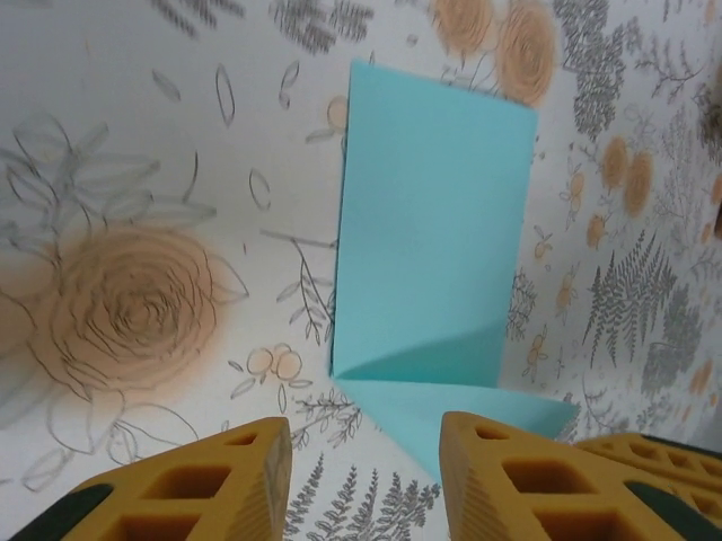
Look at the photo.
- The paper at x=440, y=154 closer than 8 cm to the fingertips?
- Nope
